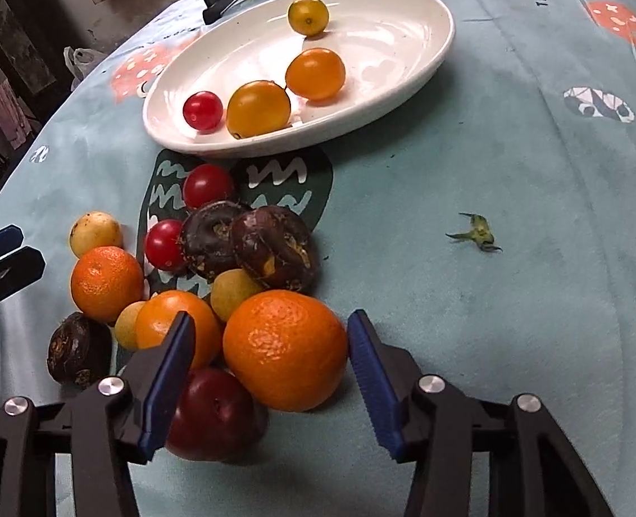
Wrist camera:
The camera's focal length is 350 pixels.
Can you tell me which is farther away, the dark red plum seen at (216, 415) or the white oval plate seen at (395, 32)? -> white oval plate
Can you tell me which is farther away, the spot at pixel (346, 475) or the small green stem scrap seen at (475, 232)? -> small green stem scrap seen at (475, 232)
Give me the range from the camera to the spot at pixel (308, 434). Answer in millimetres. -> 122
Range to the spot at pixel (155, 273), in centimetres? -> 19
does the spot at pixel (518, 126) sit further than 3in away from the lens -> Yes
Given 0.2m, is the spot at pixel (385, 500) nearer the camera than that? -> Yes
